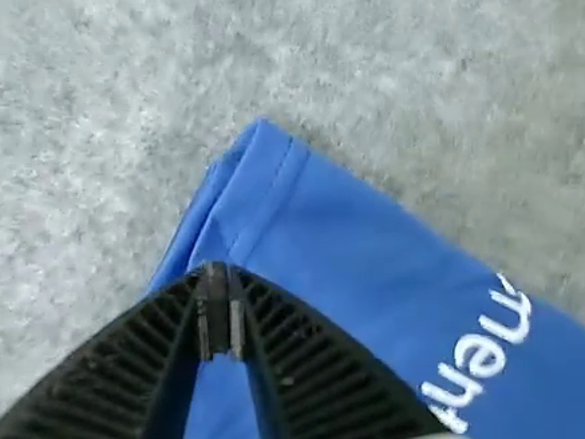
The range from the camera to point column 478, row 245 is 0.175 metres.
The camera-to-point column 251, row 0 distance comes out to 0.154 metres.
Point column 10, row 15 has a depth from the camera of 0.149 metres.
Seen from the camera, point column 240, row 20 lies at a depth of 0.154 metres.
